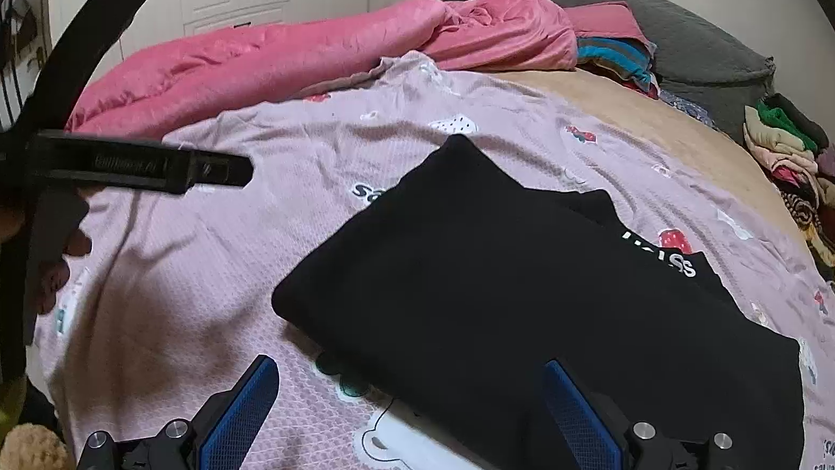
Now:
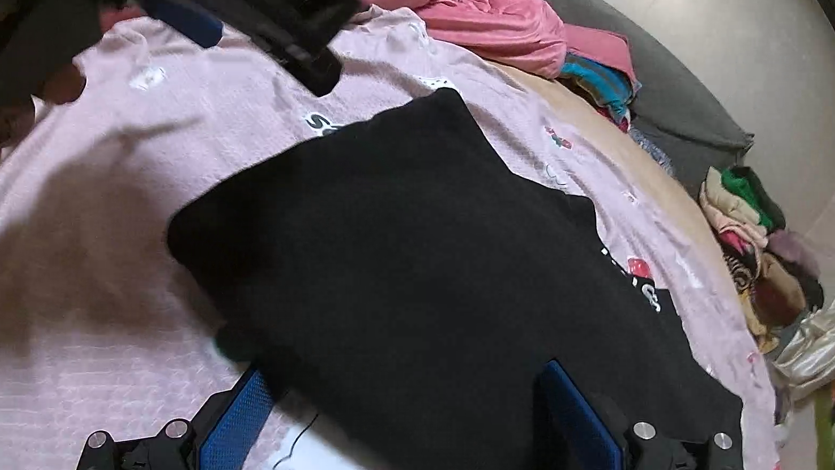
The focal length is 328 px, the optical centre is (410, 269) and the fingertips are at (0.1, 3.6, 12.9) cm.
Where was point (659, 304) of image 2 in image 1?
[693, 269]
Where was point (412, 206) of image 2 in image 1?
[438, 247]
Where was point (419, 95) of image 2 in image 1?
[438, 143]
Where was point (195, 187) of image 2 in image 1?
[283, 264]
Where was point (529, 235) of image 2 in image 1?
[539, 244]
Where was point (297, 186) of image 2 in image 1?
[356, 251]
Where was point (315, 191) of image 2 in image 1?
[367, 253]
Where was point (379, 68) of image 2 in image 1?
[400, 127]
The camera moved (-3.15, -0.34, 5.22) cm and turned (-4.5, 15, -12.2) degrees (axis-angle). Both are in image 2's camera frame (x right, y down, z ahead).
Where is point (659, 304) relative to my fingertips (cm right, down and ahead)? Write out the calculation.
In image 1: (693, 269)
Lens distortion: too large to triangulate
Estimated depth ≈ 23.7 cm
Right of the camera ≈ 22.9 cm
Down from the camera ≈ 3.3 cm
Offset = (right, down, depth) − fingertips = (22.9, 3.3, 23.7) − (0.1, 3.6, 12.9) = (22.8, -0.3, 10.8) cm
Between the fingers? no
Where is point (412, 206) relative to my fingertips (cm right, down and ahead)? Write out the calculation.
In image 1: (438, 247)
Lens distortion: small
With the camera's turn undone = (438, 247) rotated by (4.5, -15, 12.2) degrees = (359, 218)
Disparity in x = 359 − 412 = -53 px
Pixels from centre = 359 − 410 = -51 px
Depth = (focal length × move right − pixels from centre × move ahead) ÷ disparity = (328 × (-3.15) − (-51) × 5.22) ÷ (-53) = (-1033.2 − (-266.22)) ÷ (-53) = -766.98 ÷ (-53) = 14.5 cm
Right of the camera = (x − centre x) × depth ÷ focal length = (412 − 410) × 14.5 ÷ 328 = 0.1 cm
Down from the camera = (y − centre y) × depth ÷ focal length = (206 − 269) × 14.5 ÷ 328 = -2.8 cm
Offset = (right, down, depth) − fingertips = (0.1, -2.8, 14.5) − (0.1, 3.6, 12.9) = (0.0, -6.4, 1.6) cm
Between the fingers? no
